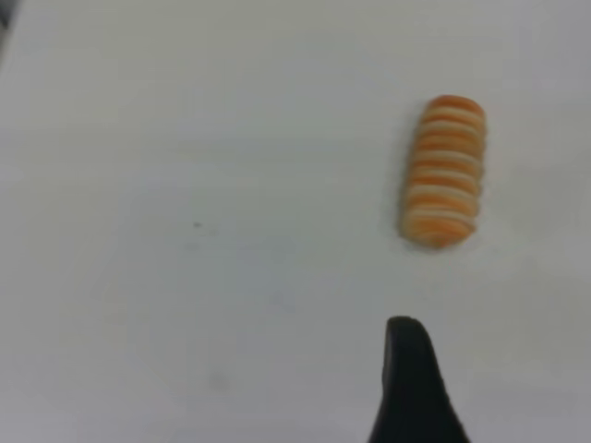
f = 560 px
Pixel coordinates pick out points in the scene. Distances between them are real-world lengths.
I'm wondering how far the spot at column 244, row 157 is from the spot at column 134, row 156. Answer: 9.8 centimeters.
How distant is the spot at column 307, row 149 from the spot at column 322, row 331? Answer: 17.1 centimeters.
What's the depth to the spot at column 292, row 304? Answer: 45.6 centimeters.
